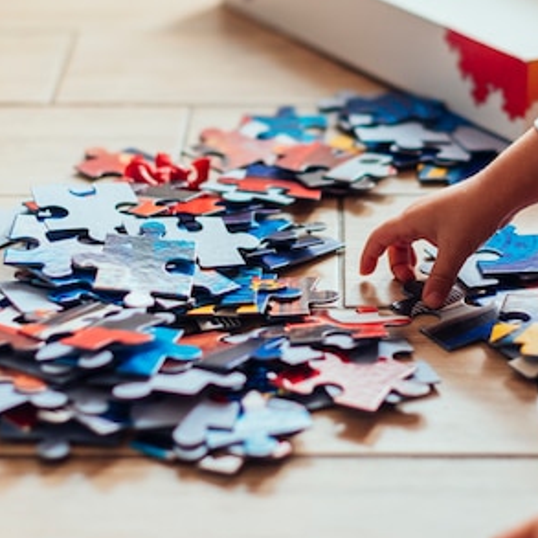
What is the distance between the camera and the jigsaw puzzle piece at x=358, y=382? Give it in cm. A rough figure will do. 113 centimeters
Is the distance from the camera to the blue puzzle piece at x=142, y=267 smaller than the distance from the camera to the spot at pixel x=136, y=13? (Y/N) Y
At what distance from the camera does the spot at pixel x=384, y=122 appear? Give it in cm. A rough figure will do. 143 centimeters
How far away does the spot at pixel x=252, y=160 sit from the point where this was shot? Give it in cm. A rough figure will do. 137 centimeters
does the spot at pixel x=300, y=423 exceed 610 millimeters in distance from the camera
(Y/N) Y
